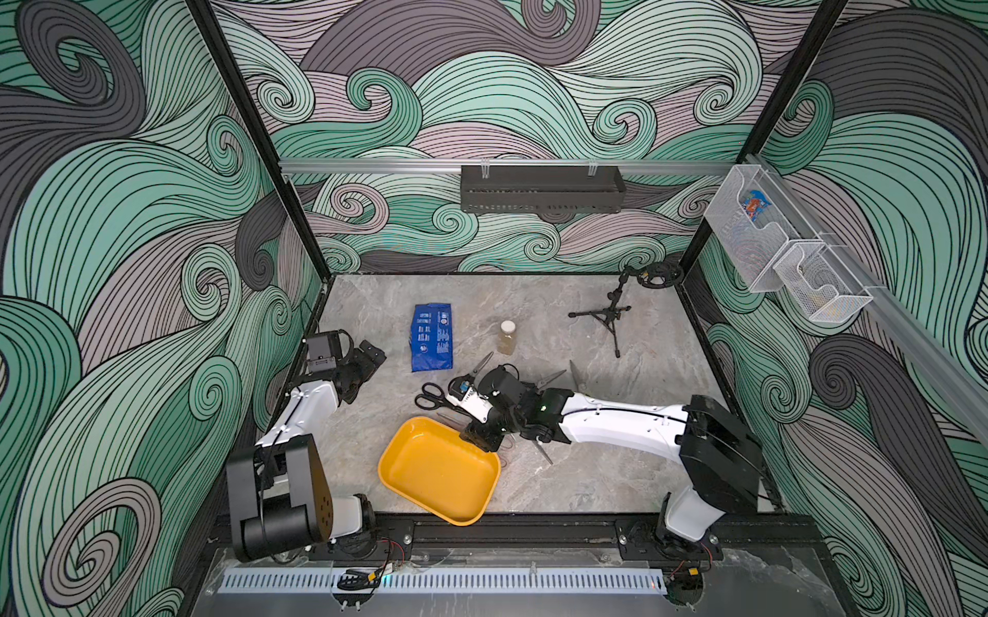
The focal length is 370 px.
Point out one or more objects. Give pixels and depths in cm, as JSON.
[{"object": "black mini tripod stand", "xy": [662, 275], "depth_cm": 84.3}]
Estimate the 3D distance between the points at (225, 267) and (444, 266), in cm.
61.4
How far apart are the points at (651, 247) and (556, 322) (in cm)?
41.8
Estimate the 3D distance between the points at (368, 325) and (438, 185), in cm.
45.1
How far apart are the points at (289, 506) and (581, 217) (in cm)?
99.4
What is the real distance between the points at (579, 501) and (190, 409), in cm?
79.7
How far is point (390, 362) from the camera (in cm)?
103.1
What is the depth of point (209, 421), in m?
0.759
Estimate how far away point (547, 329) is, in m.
1.099
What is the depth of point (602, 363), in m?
1.022
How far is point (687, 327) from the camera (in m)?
1.103
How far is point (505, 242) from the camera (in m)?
1.195
